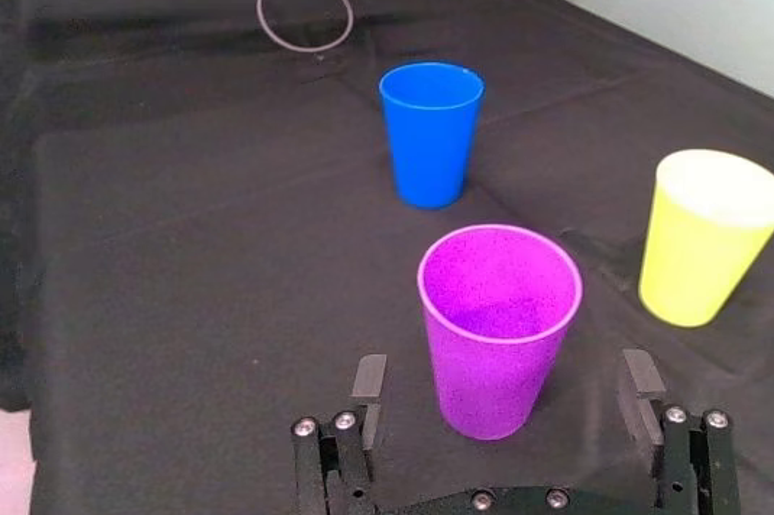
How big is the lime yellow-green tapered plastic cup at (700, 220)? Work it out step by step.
Physical span ≈ 9.6 cm
Edges: (642, 302), (745, 159)
Apparent span = √((745 − 642)² + (302 − 159)²) = 176 px
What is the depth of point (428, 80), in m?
0.378
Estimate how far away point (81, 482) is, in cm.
23.0
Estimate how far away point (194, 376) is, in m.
0.271
